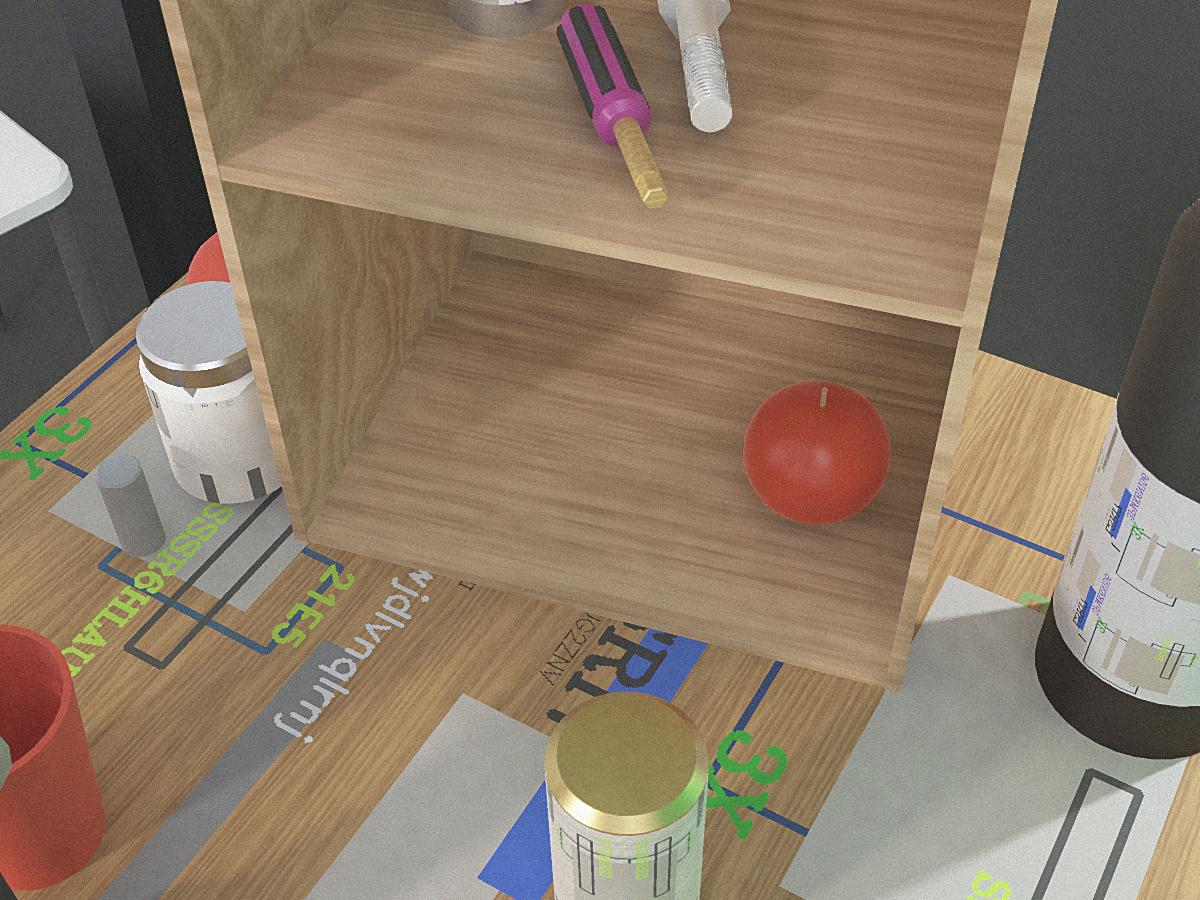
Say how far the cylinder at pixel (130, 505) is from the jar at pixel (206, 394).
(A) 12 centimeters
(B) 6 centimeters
B
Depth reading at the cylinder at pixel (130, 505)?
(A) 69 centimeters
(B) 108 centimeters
A
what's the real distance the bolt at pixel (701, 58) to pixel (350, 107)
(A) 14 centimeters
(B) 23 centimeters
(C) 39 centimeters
A
